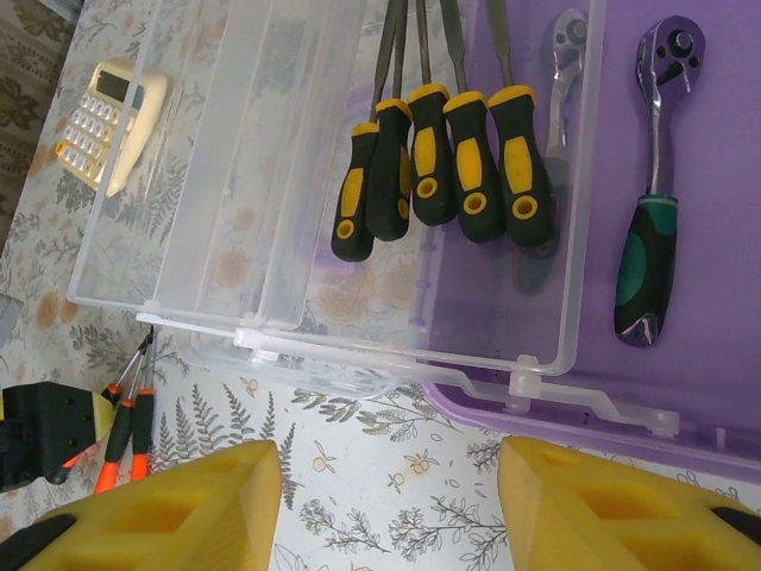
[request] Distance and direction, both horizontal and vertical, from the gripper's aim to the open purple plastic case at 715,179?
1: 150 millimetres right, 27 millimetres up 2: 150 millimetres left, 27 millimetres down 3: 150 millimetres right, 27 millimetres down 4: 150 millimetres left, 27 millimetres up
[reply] 1
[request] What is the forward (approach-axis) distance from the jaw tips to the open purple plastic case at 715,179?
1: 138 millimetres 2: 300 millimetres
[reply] 1
